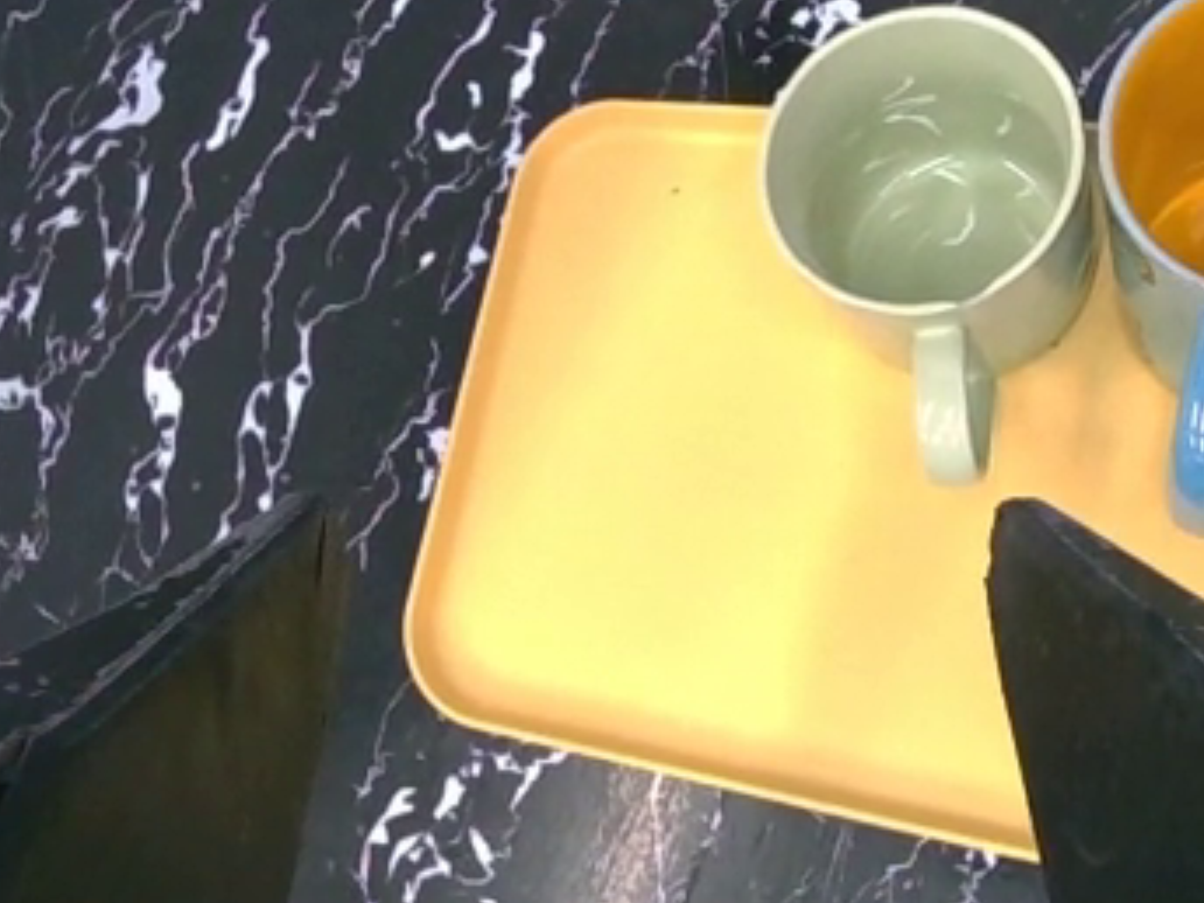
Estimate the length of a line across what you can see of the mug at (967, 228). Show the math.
Real size ≈ 10.6 cm
Opposite edges: (841, 37), (1046, 347)
Size in the image = √((1046 − 841)² + (347 − 37)²) = 372 px
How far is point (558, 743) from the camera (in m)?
0.425
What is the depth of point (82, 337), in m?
0.556
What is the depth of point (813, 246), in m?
0.400
